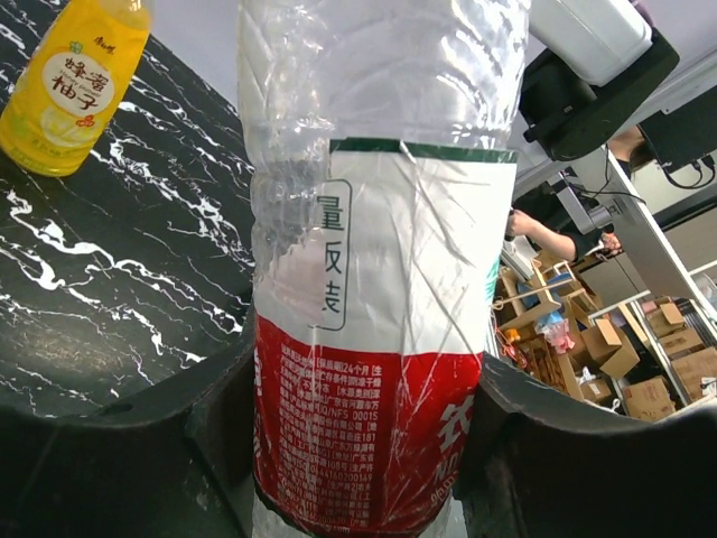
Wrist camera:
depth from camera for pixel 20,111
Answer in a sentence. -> In camera coordinates, pixel 20,111 has a depth of 0.355 meters.
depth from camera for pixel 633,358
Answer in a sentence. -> In camera coordinates, pixel 633,358 has a depth of 3.549 meters.
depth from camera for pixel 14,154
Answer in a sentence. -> In camera coordinates, pixel 14,154 has a depth of 0.378 meters.
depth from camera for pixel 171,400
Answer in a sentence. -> In camera coordinates, pixel 171,400 has a depth of 0.075 meters.
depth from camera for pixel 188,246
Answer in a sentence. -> In camera coordinates, pixel 188,246 has a depth of 0.488 meters.
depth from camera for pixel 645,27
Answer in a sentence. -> In camera coordinates, pixel 645,27 has a depth of 0.341 meters.
